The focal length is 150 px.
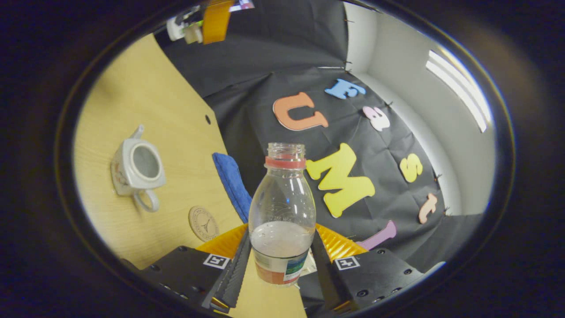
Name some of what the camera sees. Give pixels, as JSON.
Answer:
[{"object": "water bottle", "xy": [282, 212]}, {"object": "counter", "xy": [176, 132]}]

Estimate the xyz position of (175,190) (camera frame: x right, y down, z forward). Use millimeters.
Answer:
(-236, 69, 237)

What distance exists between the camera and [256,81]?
915 mm

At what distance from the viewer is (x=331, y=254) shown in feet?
0.26

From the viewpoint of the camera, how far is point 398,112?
1018 millimetres

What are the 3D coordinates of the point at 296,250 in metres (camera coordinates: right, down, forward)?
(0.011, 0.085, 0.098)

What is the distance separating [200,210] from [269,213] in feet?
0.86

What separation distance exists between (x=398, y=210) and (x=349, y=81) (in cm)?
135.6

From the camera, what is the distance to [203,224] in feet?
0.81

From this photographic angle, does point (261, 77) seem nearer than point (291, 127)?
No

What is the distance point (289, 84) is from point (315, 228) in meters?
1.13

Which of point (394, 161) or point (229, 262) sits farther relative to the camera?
point (394, 161)

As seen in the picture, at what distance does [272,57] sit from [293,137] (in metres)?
0.77

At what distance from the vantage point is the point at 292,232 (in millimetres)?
100

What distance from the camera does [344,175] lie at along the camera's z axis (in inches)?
27.62

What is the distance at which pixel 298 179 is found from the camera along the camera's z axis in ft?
0.37

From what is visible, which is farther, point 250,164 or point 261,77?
point 261,77

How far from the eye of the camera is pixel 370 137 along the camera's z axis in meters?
0.82
